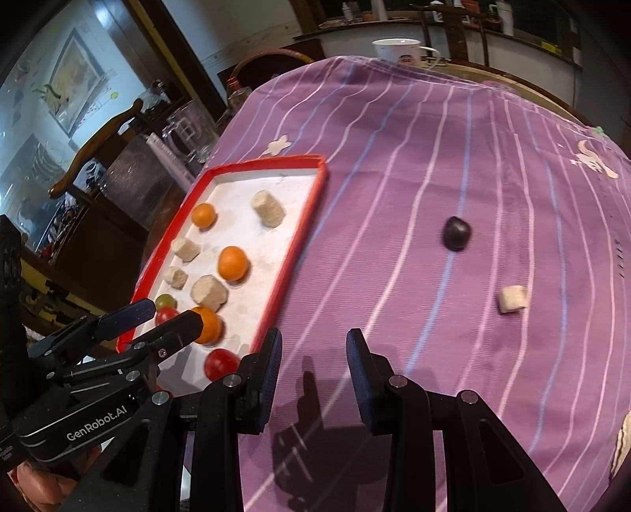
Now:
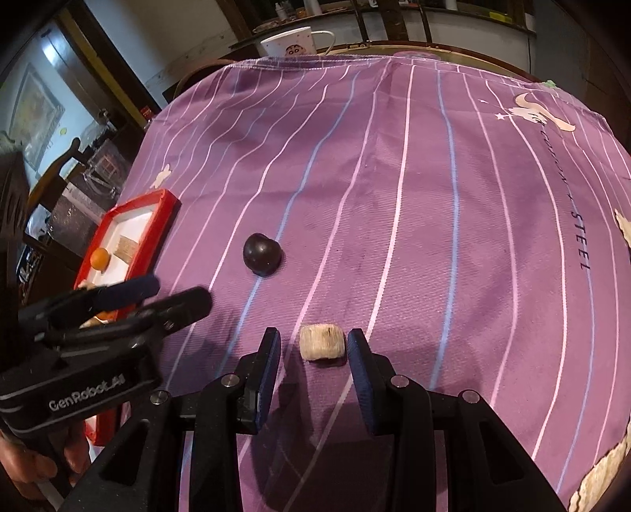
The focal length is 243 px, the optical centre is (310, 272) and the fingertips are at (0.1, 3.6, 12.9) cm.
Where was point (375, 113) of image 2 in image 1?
[499, 141]
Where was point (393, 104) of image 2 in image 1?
[508, 136]
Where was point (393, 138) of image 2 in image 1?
[516, 166]
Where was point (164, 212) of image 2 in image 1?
[323, 178]
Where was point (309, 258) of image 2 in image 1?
[485, 243]
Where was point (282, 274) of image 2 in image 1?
[469, 252]
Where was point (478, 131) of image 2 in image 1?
[561, 172]
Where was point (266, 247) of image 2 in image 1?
[464, 228]
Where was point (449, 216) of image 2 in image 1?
[556, 230]
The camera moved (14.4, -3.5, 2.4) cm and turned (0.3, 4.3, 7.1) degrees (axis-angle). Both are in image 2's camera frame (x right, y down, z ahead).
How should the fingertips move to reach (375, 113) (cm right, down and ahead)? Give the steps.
Same point in image 1: (499, 141)
Lens distortion: too large to triangulate
Estimated depth ~ 21.4 cm
Right of the camera ~ 7.0 cm
Down from the camera ~ -17.2 cm
Offset = (right, down, depth) - fingertips = (7.0, -17.2, 21.4) - (0.1, 3.6, 12.9) = (6.9, -20.8, 8.5) cm
Would closing now pinch that exact spot? no
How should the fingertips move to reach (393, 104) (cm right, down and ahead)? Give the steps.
Same point in image 1: (508, 136)
Lens distortion: too large to triangulate
Estimated depth ~ 21.3 cm
Right of the camera ~ 9.4 cm
Down from the camera ~ -18.9 cm
Offset = (right, down, depth) - fingertips = (9.4, -18.9, 21.3) - (0.1, 3.6, 12.9) = (9.3, -22.5, 8.4) cm
Would closing now pinch that exact spot? no
